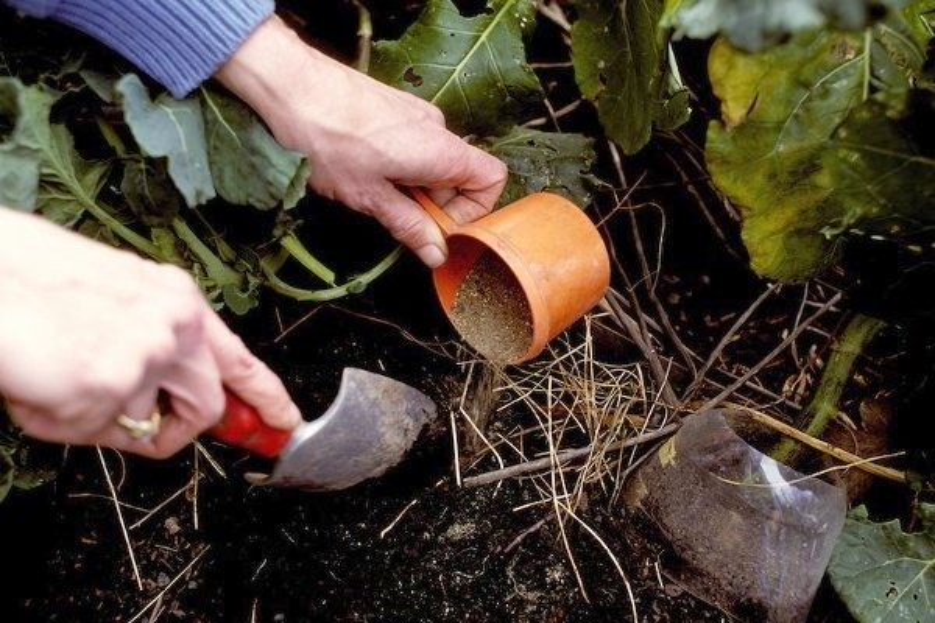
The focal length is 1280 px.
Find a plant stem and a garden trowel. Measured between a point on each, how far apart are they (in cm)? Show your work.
Plant stem: at (832, 383), depth ≈ 81.0 cm
Garden trowel: at (334, 433), depth ≈ 68.8 cm
Difference across the image ≈ 30.4 cm
Depth difference = 81.0 - 68.8 = 12.2 cm
Distance = √(difference across the image² + depth difference²) = √(30.4² + 12.2²) = 32.8 cm
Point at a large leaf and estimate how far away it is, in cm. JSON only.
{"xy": [170, 136], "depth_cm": 67.5}
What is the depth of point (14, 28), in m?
0.705
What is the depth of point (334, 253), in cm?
84.9
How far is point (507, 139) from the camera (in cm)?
81.4
